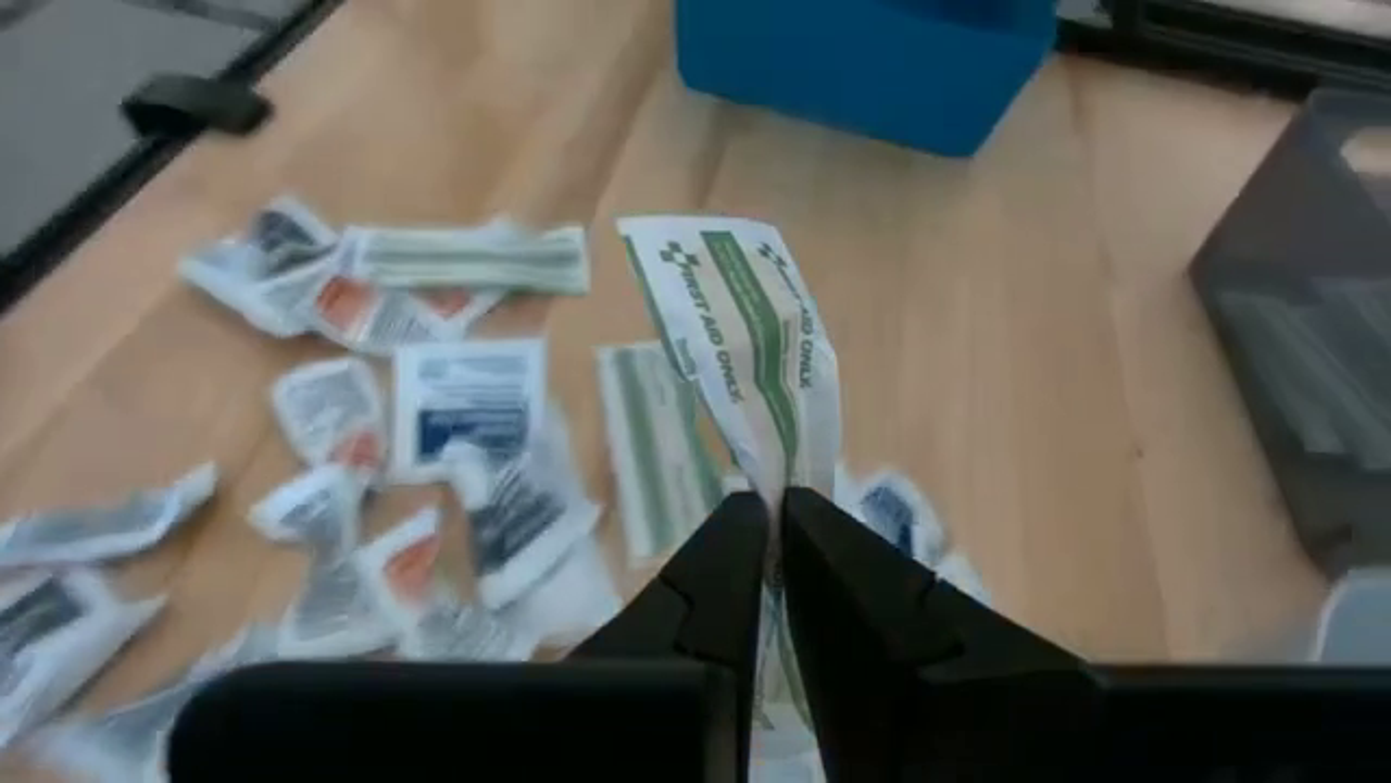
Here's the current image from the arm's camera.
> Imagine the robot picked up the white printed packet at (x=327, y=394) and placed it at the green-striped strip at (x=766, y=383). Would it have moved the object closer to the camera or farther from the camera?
closer
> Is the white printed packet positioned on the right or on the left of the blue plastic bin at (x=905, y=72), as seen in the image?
left
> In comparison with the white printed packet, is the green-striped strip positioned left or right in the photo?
right
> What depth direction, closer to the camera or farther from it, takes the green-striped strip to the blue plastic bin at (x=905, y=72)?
farther
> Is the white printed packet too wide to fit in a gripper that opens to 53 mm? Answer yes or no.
No.
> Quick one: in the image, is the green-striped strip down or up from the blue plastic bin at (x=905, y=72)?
down
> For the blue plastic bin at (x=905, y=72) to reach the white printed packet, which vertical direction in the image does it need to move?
down
